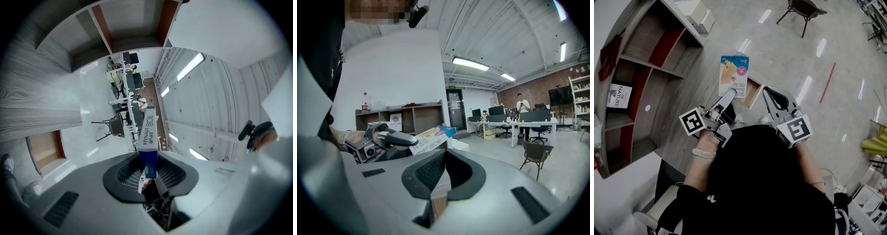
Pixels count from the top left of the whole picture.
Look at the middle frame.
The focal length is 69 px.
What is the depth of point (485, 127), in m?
2.720
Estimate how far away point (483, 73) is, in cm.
273.3
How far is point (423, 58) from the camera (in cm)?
73.7
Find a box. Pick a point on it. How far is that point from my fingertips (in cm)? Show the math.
Where the fingertips would meet: pixel (441, 147), depth ≈ 10.7 cm
Box: pixel (433, 136), depth ≈ 17.4 cm
Forward = object depth - fingertip depth = 17.4 - 10.7 = 6.7 cm
Right of the fingertips ≈ -2.4 cm
Down from the fingertips ≈ 0.3 cm
Total distance = √(forward² + right² + down²) = √(6.7² + (-2.4)² + 0.3²) = 7.1 cm
